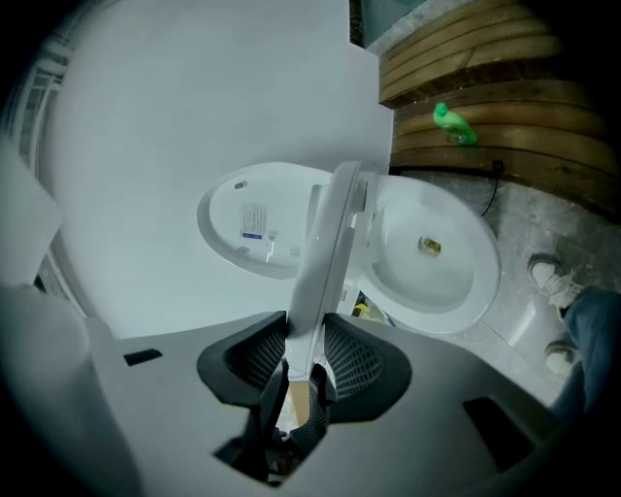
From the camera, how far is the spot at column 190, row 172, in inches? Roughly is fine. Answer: 18 inches
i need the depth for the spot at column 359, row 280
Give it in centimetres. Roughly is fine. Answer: 47 centimetres
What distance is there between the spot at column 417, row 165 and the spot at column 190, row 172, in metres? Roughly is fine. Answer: 0.98 metres
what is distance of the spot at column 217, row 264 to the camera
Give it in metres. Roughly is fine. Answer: 0.62 metres
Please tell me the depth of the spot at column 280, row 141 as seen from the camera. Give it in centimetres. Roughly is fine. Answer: 52 centimetres
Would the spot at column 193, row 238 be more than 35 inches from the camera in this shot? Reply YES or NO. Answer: NO
